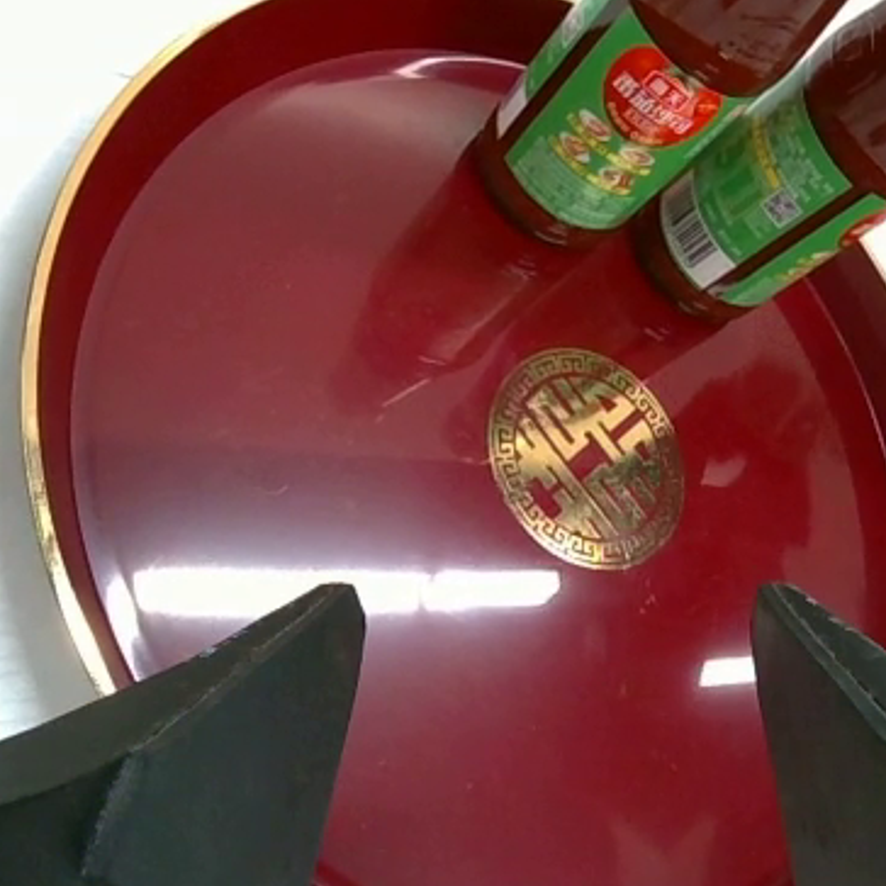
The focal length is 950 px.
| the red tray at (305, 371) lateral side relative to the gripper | left |
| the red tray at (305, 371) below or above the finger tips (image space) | above |
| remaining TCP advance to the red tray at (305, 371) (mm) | 100 |
